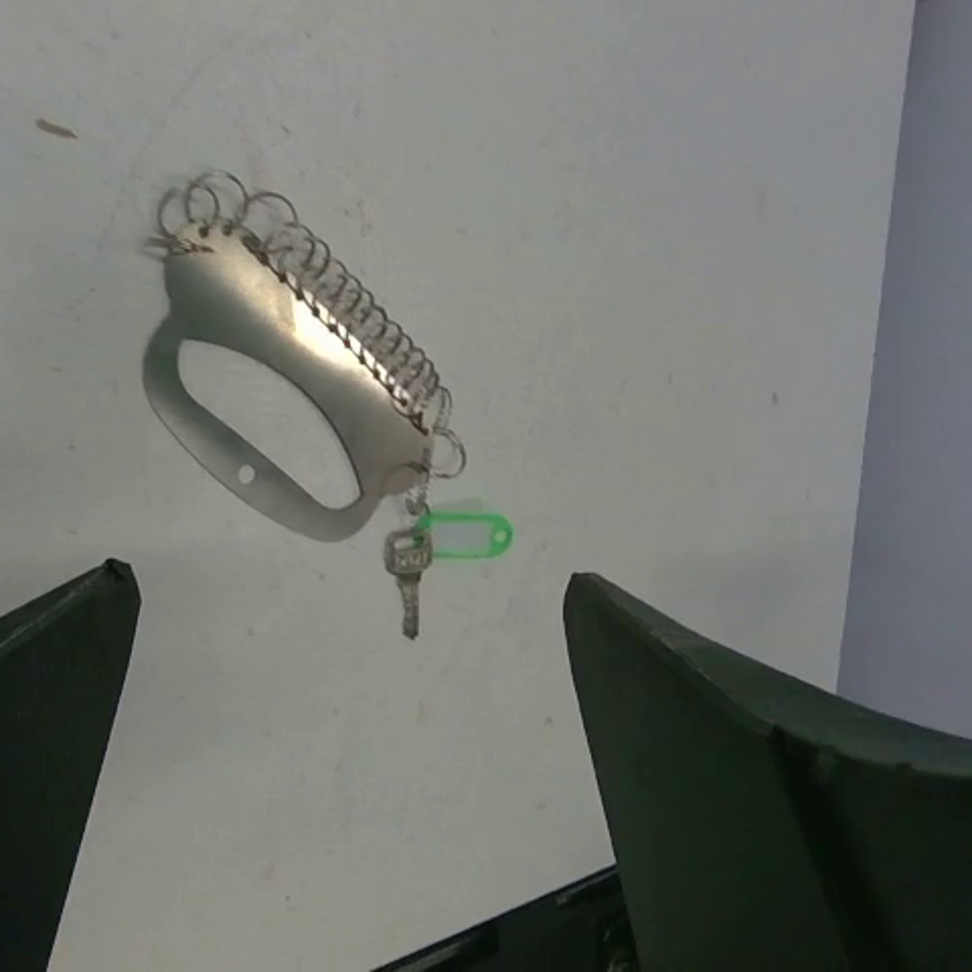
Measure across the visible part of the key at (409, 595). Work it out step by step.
Actual size ≈ 5.2 cm
Edges: (409, 529), (409, 638)
Apparent size = 638 − 529 = 109 px
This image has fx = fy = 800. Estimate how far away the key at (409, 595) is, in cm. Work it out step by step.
Depth = focal length × actual size ÷ apparent size = 800 × 5.2 ÷ 109 = 38.2 cm
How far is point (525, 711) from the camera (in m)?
0.439
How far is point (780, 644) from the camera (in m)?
0.635
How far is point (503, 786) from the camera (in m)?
0.433
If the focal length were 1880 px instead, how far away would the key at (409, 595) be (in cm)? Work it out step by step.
Depth = focal length × actual size ÷ apparent size = 1880 × 5.2 ÷ 109 = 89.7 cm
